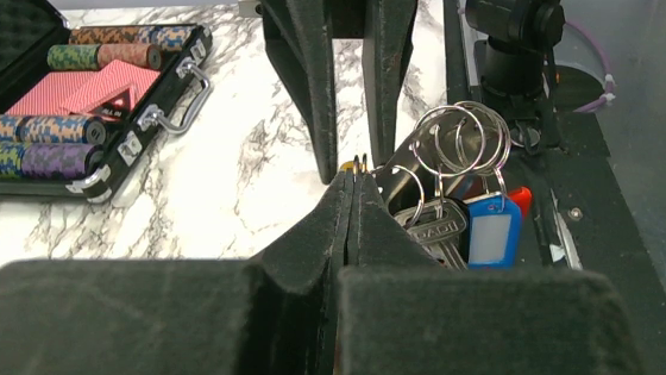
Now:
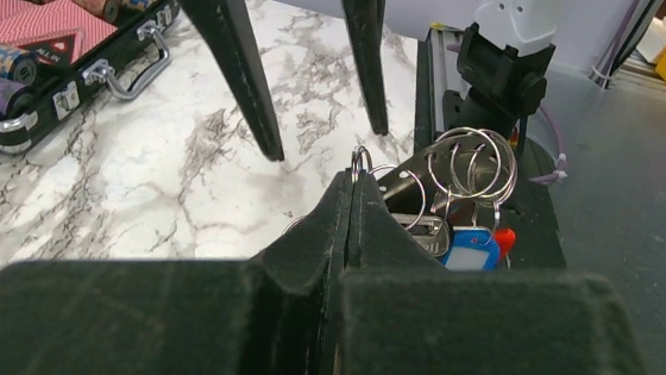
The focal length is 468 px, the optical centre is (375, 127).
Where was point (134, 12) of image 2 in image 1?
[172, 54]
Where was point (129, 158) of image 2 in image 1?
[190, 184]
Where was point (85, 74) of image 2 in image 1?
[139, 122]
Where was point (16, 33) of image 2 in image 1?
[84, 102]
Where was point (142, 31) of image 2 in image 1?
[180, 69]
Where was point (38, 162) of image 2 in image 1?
[121, 205]
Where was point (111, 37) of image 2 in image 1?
[155, 83]
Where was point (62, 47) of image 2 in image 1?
[121, 102]
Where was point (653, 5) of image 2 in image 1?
out of view
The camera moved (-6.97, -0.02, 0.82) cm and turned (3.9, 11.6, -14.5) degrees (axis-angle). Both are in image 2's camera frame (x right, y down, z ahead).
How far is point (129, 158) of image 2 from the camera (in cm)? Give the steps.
Same point in image 1: (190, 184)
Lens distortion: small
Without the rotation = (190, 184) rotated by (-3.9, -11.6, 14.5) degrees = (54, 158)
Parallax in x = 54 - 129 = -75 px
Pixels from centre = 54 - 375 = -321 px
Depth = (focal length * move right - pixels from centre * move ahead) / parallax = (468 * (-6.97) - (-321) * 0.82) / (-75) = (-3261.96 - (-263.22)) / (-75) = -2998.74 / (-75) = 40.0 cm
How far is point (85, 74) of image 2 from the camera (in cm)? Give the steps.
Same point in image 1: (139, 122)
Lens distortion: small
Without the rotation = (139, 122) rotated by (-3.9, -11.6, 14.5) degrees = (13, 75)
Parallax in x = 13 - 85 = -72 px
Pixels from centre = 13 - 375 = -362 px
Depth = (focal length * move right - pixels from centre * move ahead) / parallax = (468 * (-6.97) - (-362) * 0.82) / (-72) = (-3261.96 - (-296.84)) / (-72) = -2965.12 / (-72) = 41.2 cm
